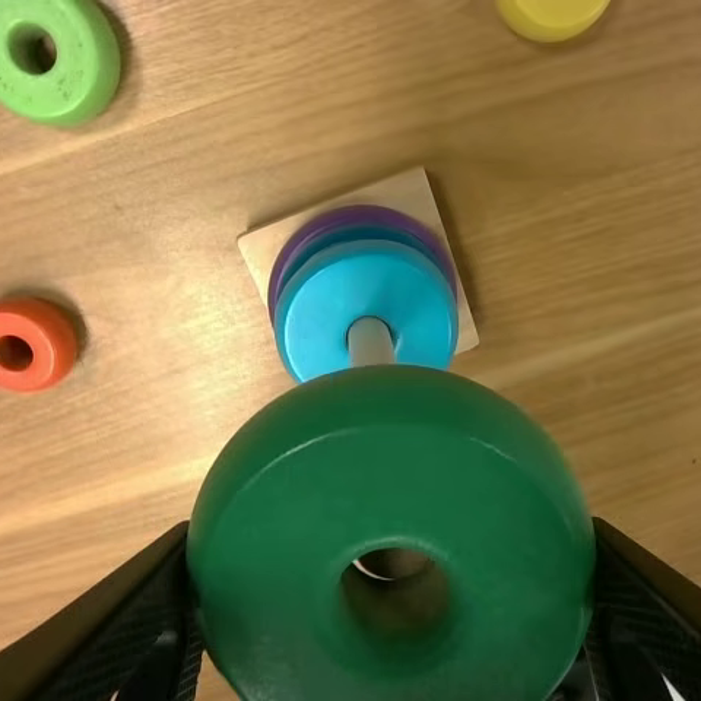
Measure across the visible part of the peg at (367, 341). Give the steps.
Physical span ~ 1.4 cm
Endpoints: (348, 343), (392, 339)
Span in the image = sqrt((392 - 348)**2 + (343 - 339)**2) = 44 px
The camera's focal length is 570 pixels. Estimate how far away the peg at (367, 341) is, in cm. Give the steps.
Depth = focal length * physical span / span in the image = 570 * 1.4 / 44 = 18.1 cm
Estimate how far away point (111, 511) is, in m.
0.30
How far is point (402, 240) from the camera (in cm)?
20.7
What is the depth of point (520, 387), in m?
0.29
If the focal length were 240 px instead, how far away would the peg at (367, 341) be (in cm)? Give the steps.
Depth = focal length * physical span / span in the image = 240 * 1.4 / 44 = 7.6 cm
